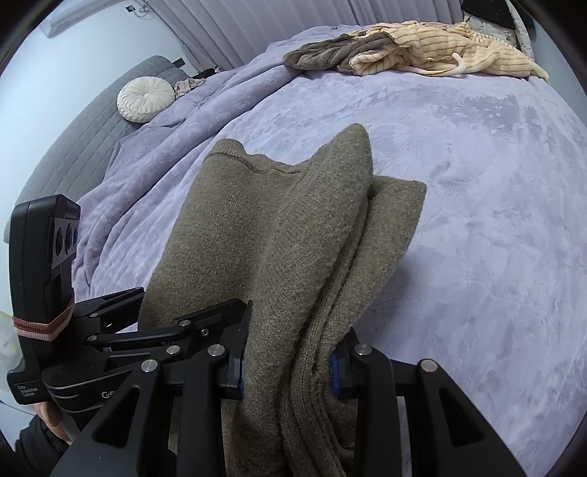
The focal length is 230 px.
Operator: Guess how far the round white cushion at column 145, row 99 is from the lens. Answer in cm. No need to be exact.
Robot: 89
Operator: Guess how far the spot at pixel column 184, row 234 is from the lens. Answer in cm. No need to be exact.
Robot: 17
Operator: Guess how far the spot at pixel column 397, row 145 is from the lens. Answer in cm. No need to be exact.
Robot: 27
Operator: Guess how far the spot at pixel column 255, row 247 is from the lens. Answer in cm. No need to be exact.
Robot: 17
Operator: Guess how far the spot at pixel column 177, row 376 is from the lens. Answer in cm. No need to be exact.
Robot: 7
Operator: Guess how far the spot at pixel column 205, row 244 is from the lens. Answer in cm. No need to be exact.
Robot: 16
